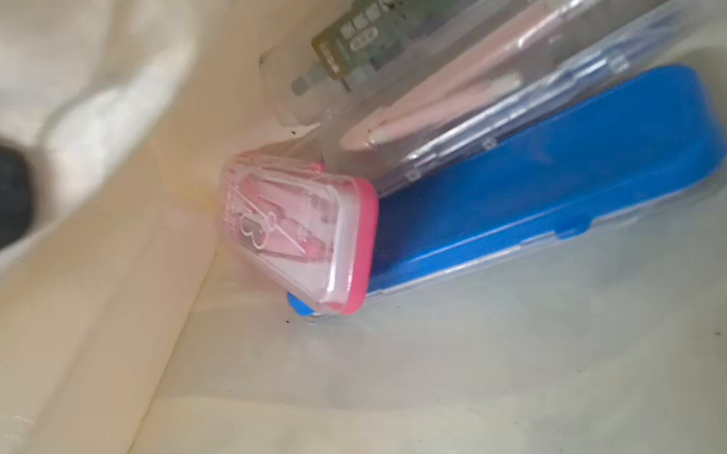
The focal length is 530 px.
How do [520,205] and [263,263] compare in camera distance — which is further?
[263,263]

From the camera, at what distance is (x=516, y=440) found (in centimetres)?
19.0

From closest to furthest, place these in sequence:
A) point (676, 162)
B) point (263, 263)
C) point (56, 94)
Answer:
point (56, 94) → point (676, 162) → point (263, 263)

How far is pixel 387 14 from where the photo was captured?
24.3 centimetres

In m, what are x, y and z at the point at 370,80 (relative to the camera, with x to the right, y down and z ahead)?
(0.000, -0.060, 0.249)

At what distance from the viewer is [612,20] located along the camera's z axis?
0.21m

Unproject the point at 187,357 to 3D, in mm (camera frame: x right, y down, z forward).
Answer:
(-92, 65, 266)

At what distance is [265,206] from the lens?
0.26m

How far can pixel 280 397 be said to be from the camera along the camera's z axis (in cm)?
23.3

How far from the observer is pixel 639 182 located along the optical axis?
0.19 m

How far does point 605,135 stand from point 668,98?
17mm

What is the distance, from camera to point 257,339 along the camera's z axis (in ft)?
0.86

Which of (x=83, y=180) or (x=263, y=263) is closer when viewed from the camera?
(x=83, y=180)

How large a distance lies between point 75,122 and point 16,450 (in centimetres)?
15.0

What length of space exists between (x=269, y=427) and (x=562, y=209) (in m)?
0.13

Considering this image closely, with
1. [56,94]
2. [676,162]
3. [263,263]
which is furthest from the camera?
[263,263]

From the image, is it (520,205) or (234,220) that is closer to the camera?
(520,205)

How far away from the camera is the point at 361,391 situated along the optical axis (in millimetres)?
224

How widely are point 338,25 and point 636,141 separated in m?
0.12

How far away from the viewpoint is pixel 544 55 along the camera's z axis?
0.22m

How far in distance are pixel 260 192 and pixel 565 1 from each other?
0.455 feet

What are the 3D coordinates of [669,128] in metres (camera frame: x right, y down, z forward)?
(0.082, -0.027, 0.192)

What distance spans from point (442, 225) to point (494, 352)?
4.5 centimetres
